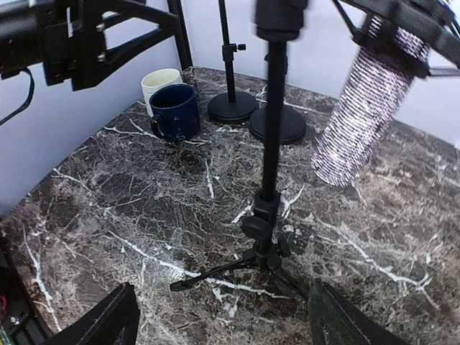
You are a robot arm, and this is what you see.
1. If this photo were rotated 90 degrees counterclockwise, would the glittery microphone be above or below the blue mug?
Above.
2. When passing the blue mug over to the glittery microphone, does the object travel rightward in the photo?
Yes.
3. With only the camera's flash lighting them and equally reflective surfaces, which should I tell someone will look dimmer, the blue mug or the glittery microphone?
The blue mug.
